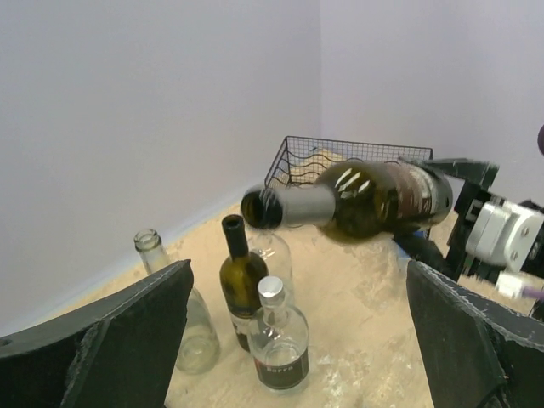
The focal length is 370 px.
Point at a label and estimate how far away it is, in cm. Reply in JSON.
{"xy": [281, 377], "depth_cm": 54.4}
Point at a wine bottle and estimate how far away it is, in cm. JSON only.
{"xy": [366, 200], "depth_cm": 29.2}
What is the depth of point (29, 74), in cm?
55.9
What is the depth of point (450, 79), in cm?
82.1
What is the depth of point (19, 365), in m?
0.060
